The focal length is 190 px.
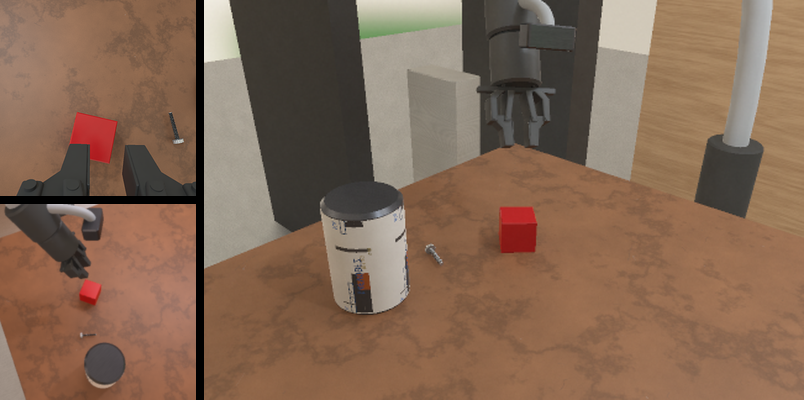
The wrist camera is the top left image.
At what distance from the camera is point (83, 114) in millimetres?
182

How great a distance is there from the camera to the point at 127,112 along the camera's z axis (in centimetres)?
23.0

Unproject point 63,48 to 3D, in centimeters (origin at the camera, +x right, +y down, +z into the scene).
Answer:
(-4.2, -6.0, 23.3)

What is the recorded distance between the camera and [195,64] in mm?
253

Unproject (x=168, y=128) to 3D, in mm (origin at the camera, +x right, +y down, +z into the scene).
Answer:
(83, 37, 233)

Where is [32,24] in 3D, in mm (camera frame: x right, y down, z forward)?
(-79, -89, 233)

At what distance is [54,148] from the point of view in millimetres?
211

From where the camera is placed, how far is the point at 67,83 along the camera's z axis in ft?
0.74

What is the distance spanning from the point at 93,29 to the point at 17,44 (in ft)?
0.30

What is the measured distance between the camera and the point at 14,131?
0.685 feet

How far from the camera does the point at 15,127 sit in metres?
0.21

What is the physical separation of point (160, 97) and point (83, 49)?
109 millimetres

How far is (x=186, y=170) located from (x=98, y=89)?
0.455ft

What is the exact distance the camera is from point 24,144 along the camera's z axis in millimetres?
208

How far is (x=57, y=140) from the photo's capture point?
0.700 feet
